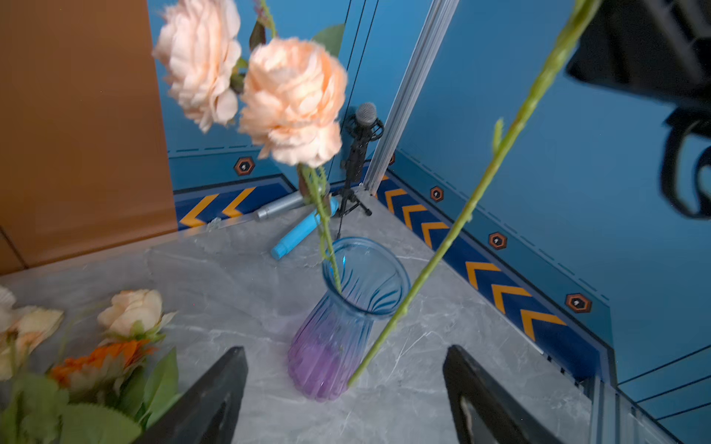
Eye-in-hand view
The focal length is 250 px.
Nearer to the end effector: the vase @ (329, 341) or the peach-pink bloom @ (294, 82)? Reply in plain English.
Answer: It would be the peach-pink bloom.
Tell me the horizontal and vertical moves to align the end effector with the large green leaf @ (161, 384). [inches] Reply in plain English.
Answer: Just 8.5 inches to the left and 7.9 inches down.
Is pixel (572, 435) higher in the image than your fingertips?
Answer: No.
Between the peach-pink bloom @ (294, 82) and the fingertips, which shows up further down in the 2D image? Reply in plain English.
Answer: In the 2D image, the fingertips appear further down.
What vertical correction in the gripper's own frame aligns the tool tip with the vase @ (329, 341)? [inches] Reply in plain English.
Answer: In the end effector's frame, the vertical correction needed to align with the vase @ (329, 341) is 6.9 inches down.
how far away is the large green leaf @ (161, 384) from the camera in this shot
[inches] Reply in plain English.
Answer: The camera is 11.3 inches from the large green leaf @ (161, 384).
